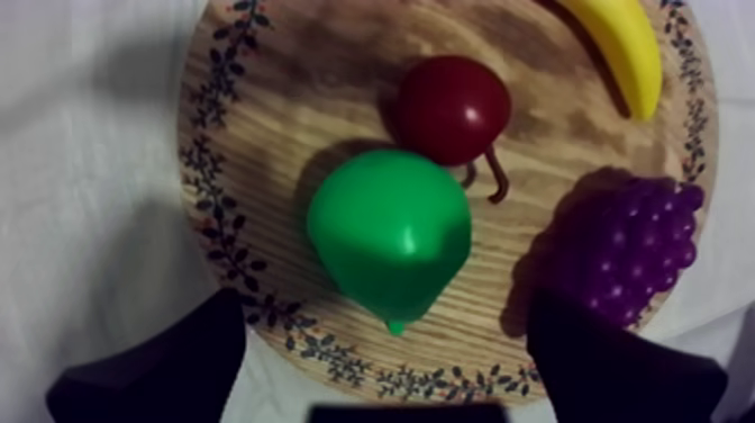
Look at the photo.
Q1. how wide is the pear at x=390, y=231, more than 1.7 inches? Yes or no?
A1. yes

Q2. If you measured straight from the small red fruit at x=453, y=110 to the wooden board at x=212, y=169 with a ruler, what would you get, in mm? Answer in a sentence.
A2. The distance separating the small red fruit at x=453, y=110 and the wooden board at x=212, y=169 is roughly 116 millimetres.

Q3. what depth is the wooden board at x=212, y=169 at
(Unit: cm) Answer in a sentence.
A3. Looking through the camera, the wooden board at x=212, y=169 is about 19.9 centimetres away.

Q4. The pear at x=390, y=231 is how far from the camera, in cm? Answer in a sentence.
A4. From the lens, the pear at x=390, y=231 is about 16.1 centimetres away.

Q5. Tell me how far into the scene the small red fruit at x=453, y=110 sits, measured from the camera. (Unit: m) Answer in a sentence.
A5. From the lens, the small red fruit at x=453, y=110 is about 0.169 metres away.

